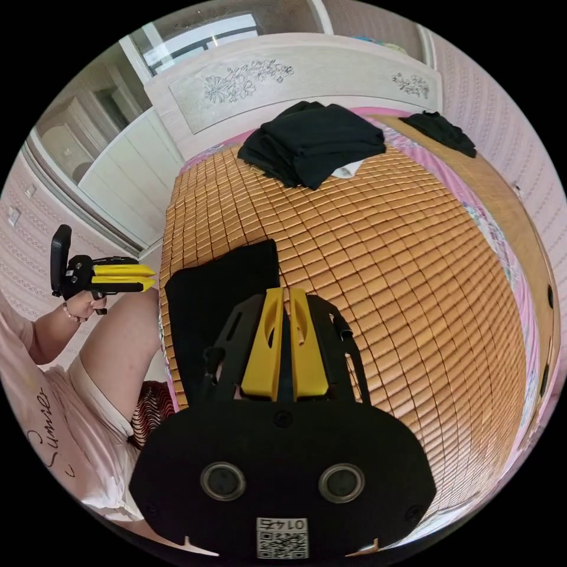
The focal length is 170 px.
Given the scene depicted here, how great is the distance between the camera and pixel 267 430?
1.60 inches

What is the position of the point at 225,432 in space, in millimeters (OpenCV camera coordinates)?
(-19, 45, 39)

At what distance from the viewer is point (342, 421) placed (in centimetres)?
4.2

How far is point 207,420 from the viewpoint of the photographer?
0.041 m

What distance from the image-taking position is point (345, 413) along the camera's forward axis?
1.74 inches

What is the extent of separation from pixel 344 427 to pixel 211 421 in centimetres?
4.4

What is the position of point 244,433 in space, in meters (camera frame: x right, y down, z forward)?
(-0.013, 0.045, 0.039)

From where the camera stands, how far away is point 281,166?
359 millimetres

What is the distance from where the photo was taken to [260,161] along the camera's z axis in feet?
1.245

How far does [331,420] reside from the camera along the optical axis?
43 millimetres

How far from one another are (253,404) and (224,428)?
0.013 m

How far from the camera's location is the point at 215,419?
0.042 meters

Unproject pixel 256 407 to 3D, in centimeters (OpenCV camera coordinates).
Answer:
(-1.0, 4.0, 4.7)

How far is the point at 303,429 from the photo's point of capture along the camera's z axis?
0.134ft
